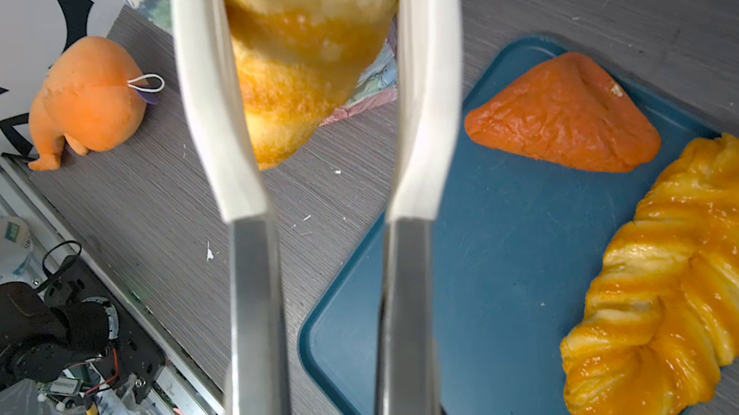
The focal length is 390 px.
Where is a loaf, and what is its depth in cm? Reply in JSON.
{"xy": [681, 286], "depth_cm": 28.9}
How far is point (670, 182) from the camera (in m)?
0.297
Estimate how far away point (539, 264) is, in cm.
34.3
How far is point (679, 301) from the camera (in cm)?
28.8
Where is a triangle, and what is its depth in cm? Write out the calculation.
Pixel: (565, 123)
Edge pixels: (555, 163), (582, 54)
Size in the image = sqrt((582 - 555)^2 + (163 - 54)^2) = 112 px
Actual size: about 9.3 cm
Distance = focal length * actual size / size in the image = 390 * 9.3 / 112 = 32.4 cm
